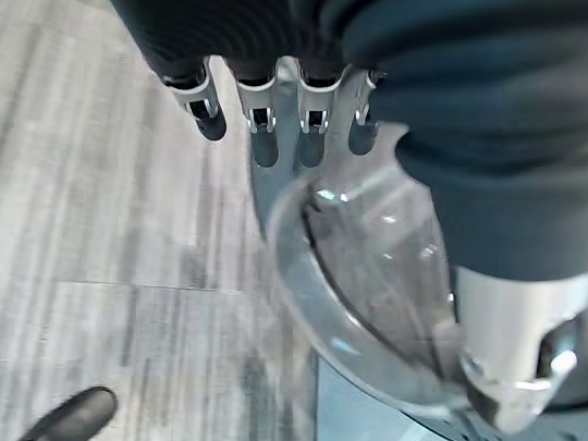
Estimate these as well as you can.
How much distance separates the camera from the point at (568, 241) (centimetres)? Looks like 6.2cm.
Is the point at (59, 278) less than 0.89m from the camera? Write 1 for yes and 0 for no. 1
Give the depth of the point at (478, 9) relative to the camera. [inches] It's about 1.9in away.
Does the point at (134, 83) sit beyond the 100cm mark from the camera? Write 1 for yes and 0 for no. 0
